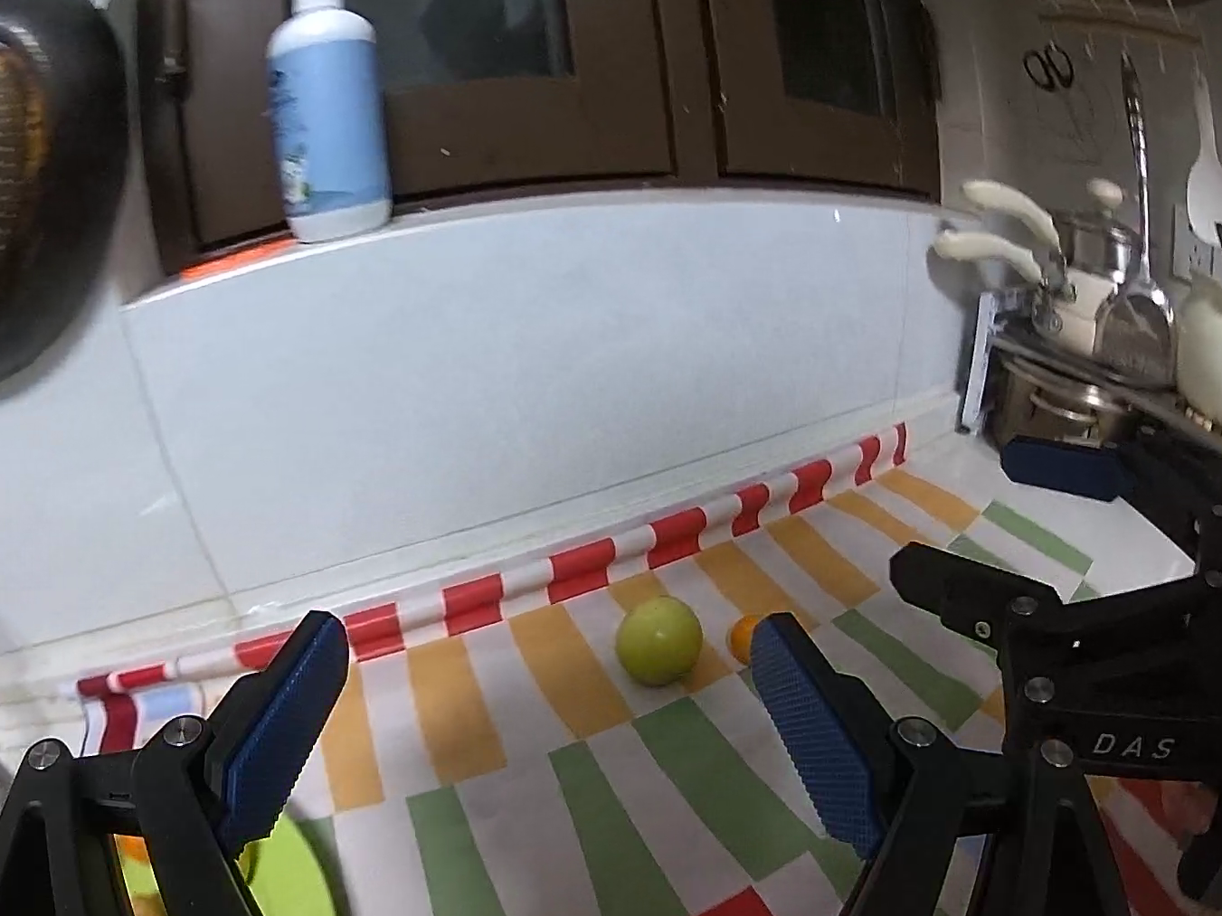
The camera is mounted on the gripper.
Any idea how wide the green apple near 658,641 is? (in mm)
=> 49
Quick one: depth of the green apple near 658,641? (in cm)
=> 28.4
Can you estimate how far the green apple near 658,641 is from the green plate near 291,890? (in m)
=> 0.226
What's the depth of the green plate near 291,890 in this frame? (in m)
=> 0.174
